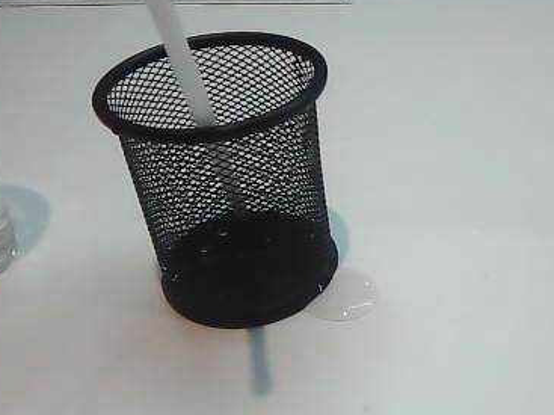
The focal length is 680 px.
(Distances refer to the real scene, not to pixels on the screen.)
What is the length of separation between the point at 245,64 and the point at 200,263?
0.304 feet

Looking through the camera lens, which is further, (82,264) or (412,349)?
(82,264)

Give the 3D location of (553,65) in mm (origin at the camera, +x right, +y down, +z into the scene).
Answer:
(192, -99, 468)

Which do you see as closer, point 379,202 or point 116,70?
point 116,70

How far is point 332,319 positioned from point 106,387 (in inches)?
3.78

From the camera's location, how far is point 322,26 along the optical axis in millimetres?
581

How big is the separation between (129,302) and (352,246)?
0.11 m

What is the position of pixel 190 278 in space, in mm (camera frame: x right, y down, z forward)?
(-37, 31, 302)

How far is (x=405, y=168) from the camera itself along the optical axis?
15.17 inches

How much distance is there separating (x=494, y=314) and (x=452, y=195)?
91mm

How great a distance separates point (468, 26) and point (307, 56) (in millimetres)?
306

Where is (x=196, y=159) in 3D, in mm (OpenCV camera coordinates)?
(-29, -17, 256)

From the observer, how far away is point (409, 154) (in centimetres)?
39.7

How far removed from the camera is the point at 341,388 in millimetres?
262

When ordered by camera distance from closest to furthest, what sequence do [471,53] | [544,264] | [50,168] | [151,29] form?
[544,264], [50,168], [471,53], [151,29]

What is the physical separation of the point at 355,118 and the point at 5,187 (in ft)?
0.70

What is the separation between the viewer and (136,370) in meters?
0.29

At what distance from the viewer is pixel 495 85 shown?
0.46 m

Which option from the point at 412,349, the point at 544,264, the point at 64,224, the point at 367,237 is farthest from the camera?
the point at 64,224

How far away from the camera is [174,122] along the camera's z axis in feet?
1.00

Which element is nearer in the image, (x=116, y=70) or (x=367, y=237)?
(x=116, y=70)

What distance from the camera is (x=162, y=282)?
32.6 cm

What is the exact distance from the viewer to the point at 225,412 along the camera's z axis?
0.26 m
